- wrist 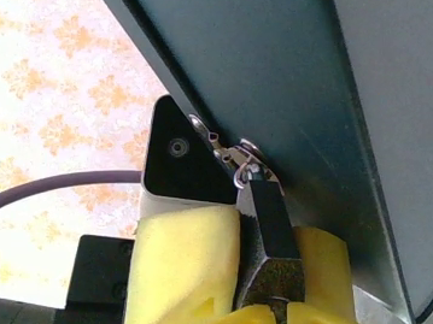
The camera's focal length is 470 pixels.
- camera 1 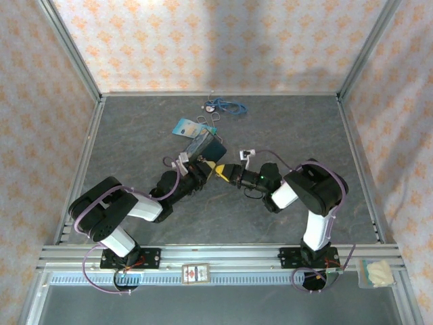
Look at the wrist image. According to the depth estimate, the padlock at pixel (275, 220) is 3.7 in from the camera.
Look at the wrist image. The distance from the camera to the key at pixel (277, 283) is 3.4 in.
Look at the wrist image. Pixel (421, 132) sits 3.6 in from the camera.
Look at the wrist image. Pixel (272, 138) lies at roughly 4.1 in from the camera.
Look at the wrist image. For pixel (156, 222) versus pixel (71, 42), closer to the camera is pixel (156, 222).
